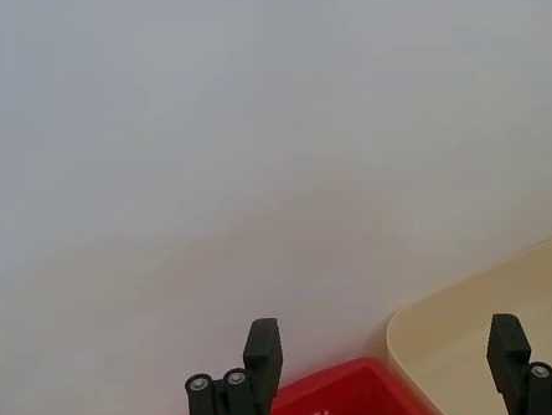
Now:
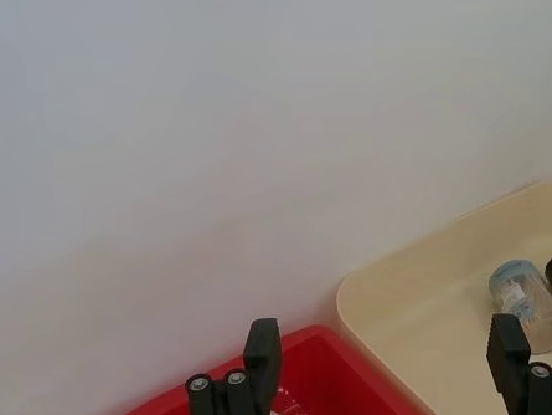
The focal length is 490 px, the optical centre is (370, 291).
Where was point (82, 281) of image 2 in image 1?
[167, 310]
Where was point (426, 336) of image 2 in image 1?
[468, 372]
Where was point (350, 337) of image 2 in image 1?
[397, 372]
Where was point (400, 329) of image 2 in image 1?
[443, 365]
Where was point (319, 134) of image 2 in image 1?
[380, 185]
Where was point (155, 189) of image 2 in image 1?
[236, 233]
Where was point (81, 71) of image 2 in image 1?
[187, 136]
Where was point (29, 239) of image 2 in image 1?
[129, 273]
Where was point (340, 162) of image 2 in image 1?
[397, 209]
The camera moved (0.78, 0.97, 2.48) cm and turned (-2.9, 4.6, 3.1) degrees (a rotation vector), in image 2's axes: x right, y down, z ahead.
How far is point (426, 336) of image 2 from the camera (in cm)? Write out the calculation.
Same point in image 1: (468, 372)
Lens distortion: small
Corrected for the turn = (468, 372) rotated by (2.9, -4.6, -3.1) degrees = (431, 342)
Parallax in y = 342 - 336 = 6 px, too small to triangulate
Depth ≈ 49.9 cm
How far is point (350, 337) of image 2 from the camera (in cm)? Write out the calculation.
Same point in image 1: (397, 372)
Lens distortion: small
Corrected for the turn = (397, 372) rotated by (2.9, -4.6, -3.1) degrees = (361, 346)
Parallax in x = 361 - 350 = 11 px
Pixels from centre = 361 - 370 = -9 px
Depth = (focal length * move right - pixels from centre * move ahead) / parallax = (490 * 0.78 - (-9) * 2.48) / 11 = (382.2 - (-22.32)) / 11 = 404.52 / 11 = 36.8 cm
